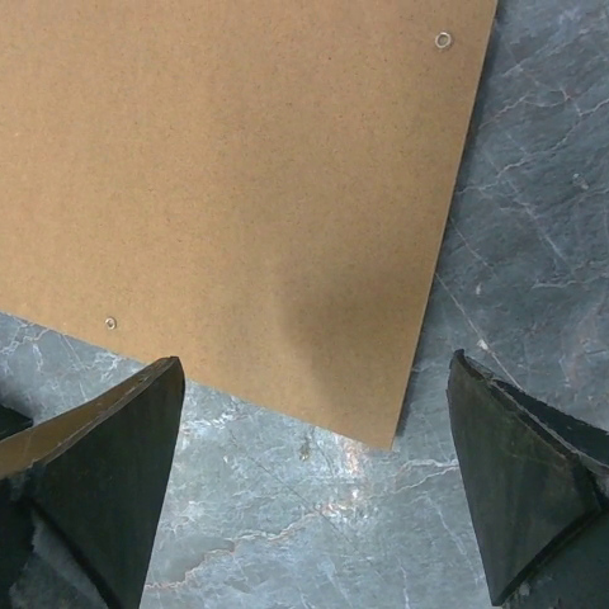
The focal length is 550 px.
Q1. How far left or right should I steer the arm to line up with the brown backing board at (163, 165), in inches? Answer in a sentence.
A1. For the fingers to line up with the brown backing board at (163, 165), the hand should shift 2.1 inches left.

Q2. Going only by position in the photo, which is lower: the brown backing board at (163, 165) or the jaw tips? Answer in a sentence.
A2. The jaw tips are lower in the photo.

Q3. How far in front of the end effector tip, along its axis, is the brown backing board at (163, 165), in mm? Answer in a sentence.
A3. The brown backing board at (163, 165) lies ahead of the gripper tips, along the gripper axis, by 81 millimetres.

